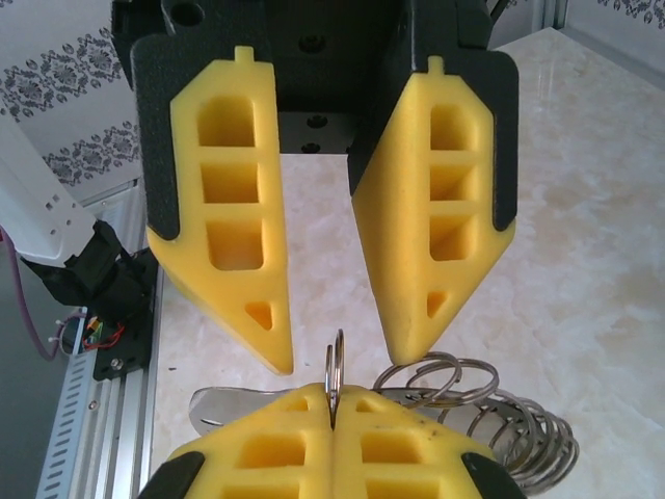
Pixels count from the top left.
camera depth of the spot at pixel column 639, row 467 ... 29.3 centimeters
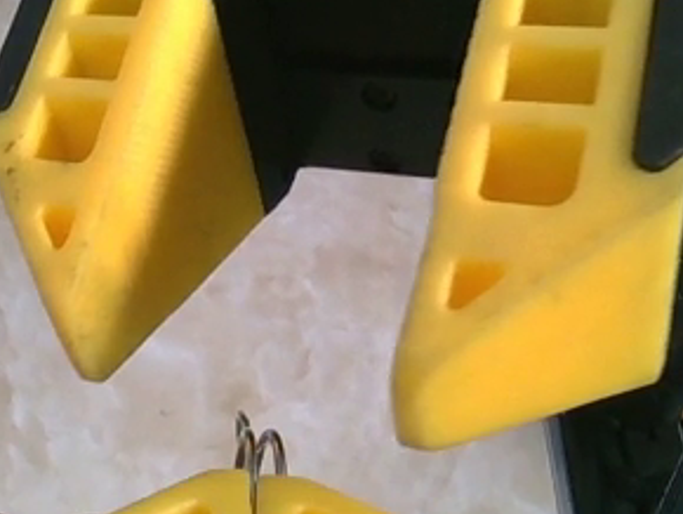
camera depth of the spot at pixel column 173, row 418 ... 45.5 centimeters
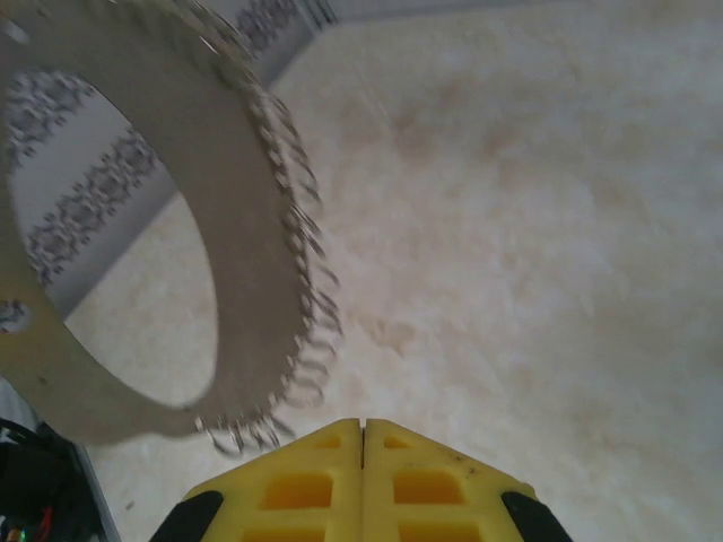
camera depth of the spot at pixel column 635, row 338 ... 27.2 centimeters
